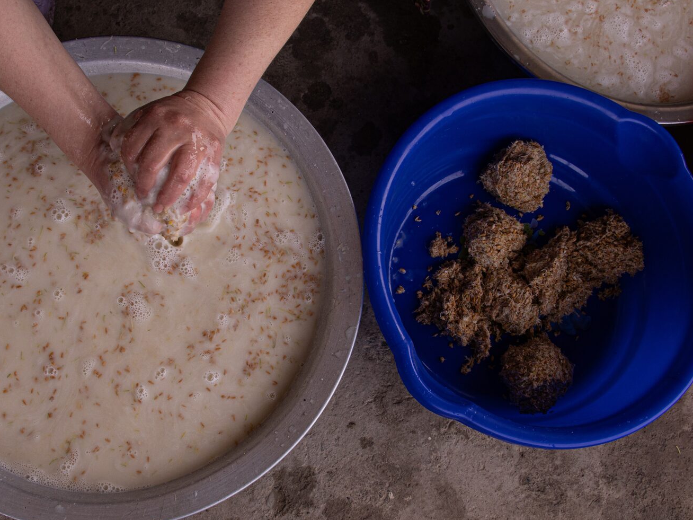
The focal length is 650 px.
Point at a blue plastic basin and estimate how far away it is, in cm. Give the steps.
Pixel: (593, 181)
Opposite edges: (427, 114), (675, 399)
Apparent size = sqrt((675 - 427)^2 + (399 - 114)^2) = 378 px
Real size ≈ 45.4 cm
Depth = focal length * real size / apparent size = 650 * 45.4 / 378 = 78.1 cm
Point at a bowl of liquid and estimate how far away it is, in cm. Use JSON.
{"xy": [102, 308], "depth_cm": 74.0}
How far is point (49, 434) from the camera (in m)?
0.742
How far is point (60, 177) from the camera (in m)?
0.748
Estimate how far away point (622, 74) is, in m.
0.820
